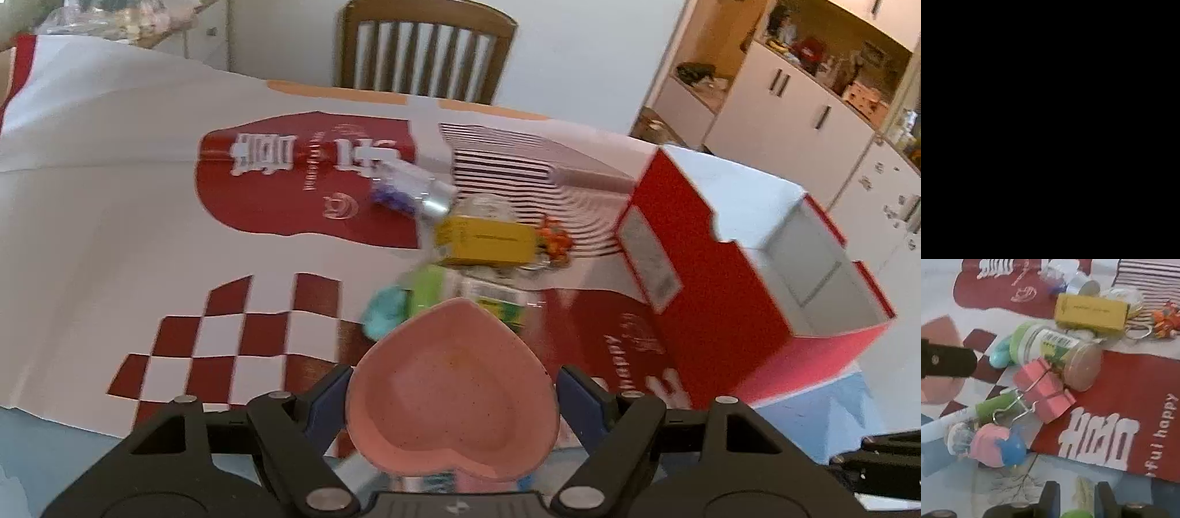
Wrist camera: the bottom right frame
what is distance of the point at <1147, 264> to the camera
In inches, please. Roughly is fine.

17 in.

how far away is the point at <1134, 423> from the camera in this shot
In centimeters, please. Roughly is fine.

29 cm.

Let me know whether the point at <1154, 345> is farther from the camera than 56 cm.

No.

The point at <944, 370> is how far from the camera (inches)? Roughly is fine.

7 in.

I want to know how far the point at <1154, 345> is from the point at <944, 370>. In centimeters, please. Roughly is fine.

24 cm.

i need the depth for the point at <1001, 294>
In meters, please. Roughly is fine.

0.46 m.

